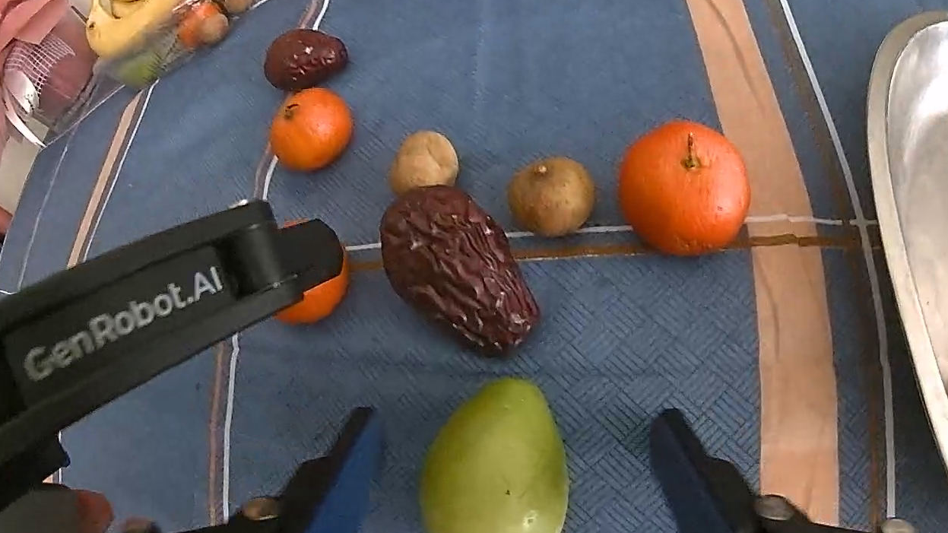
**Question:** Please work out how wide the dark brown date at (449,261) is.
**Answer:** 0.033 m.

**Question:** Give me a length estimate for the dark brown date at (449,261).
**Answer:** 0.054 m.

**Question:** Say how far the dark brown date at (449,261) is from the green fruit at (492,490).
**Answer:** 0.060 m.

**Question:** Compute the depth of the dark brown date at (449,261) in camera coordinates.
**Answer:** 0.124 m.

